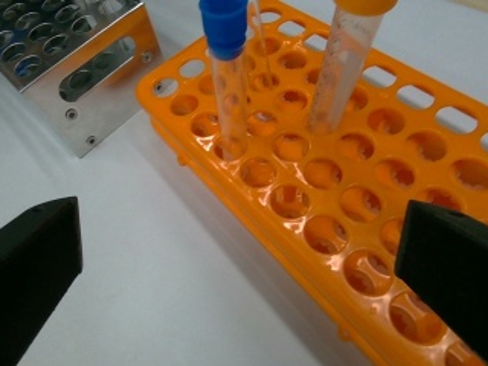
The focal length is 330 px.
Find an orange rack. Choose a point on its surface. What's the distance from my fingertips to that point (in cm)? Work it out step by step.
Where the fingertips would meet: pixel (230, 202), depth ≈ 11.2 cm
Orange rack: pixel (317, 191), depth ≈ 15.7 cm
Forward = object depth - fingertip depth = 15.7 - 11.2 = 4.5 cm
Right of the fingertips ≈ 4.5 cm
Down from the fingertips ≈ -0.3 cm
Total distance = sqrt(forward^2 + right^2 + down^2) = sqrt(4.5^2 + 4.5^2 + (-0.3)^2) = 6.4 cm
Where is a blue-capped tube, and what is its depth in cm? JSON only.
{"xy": [221, 20], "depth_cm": 10.6}
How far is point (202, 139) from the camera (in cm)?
18.7
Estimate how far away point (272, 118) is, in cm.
18.6
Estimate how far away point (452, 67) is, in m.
0.235
